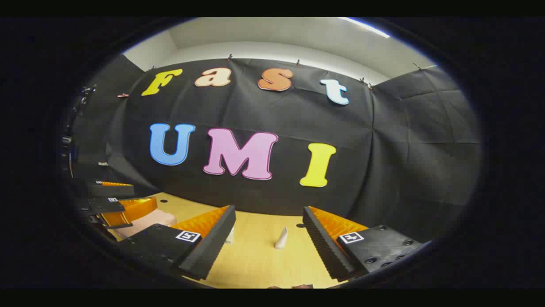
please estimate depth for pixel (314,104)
roughly 74.6 cm

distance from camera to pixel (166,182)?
roughly 67.5 cm

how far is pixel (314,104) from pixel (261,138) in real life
roughly 38.5 cm

